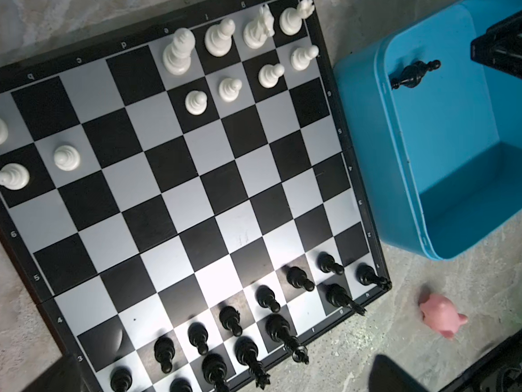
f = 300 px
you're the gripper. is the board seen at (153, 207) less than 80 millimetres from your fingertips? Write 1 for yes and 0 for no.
0
